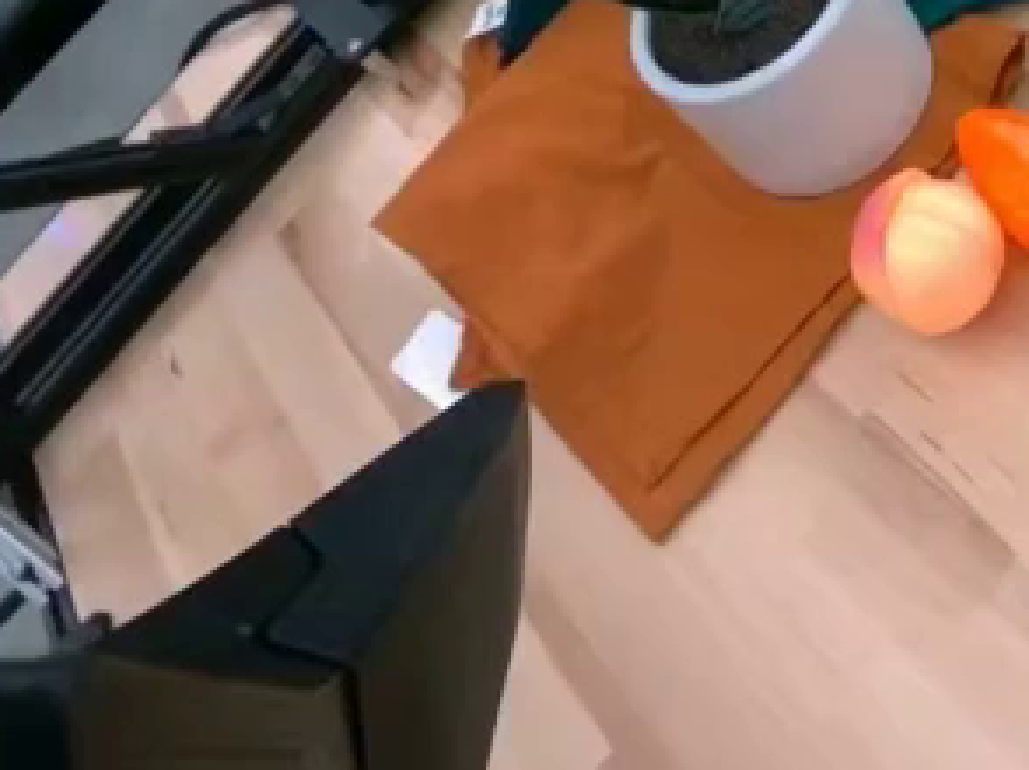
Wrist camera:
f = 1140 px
Using clock directions with 12 straight ahead, is the white plant pot at x=782, y=47 nearer 3 o'clock or 9 o'clock for someone in front of the camera facing it? 9 o'clock
For a grab at the centre of this view, which way would the grab be too far relative to the white plant pot at x=782, y=47, right or left? left
If the image were rotated a full 360 degrees, which side would the peach-coloured fruit at x=922, y=253 be on, right or left? right
